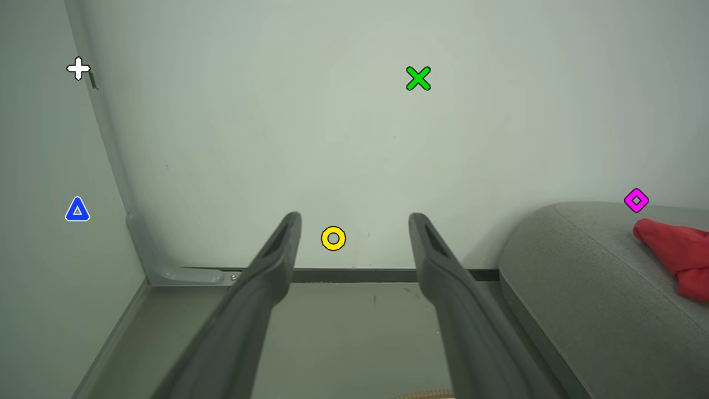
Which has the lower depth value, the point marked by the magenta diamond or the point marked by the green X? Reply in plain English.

The point marked by the green X, by the look of it.

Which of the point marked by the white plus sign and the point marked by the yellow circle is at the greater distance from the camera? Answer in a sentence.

The point marked by the yellow circle is further.

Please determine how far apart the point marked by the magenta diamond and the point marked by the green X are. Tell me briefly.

Close to 73.2 cm.

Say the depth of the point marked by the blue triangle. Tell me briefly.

Around 39.6 cm.

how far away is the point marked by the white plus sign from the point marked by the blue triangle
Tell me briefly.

Best guess: 21.1 cm.

